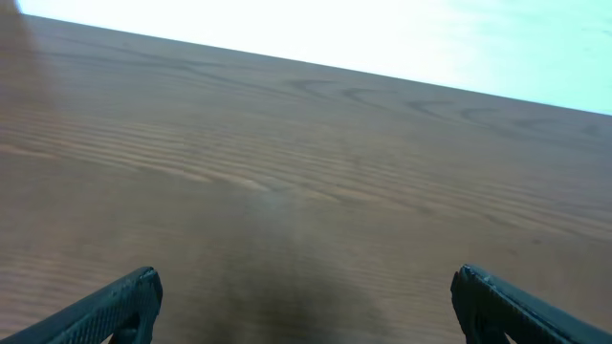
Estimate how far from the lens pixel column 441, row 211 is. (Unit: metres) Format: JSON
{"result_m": 0.342}
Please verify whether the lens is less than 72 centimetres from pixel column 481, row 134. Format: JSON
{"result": true}
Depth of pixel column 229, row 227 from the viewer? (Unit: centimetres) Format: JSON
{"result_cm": 28.5}
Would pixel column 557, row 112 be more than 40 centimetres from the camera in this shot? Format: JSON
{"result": true}
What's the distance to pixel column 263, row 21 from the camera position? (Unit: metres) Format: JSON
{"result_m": 0.552}
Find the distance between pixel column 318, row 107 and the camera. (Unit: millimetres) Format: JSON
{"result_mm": 470}
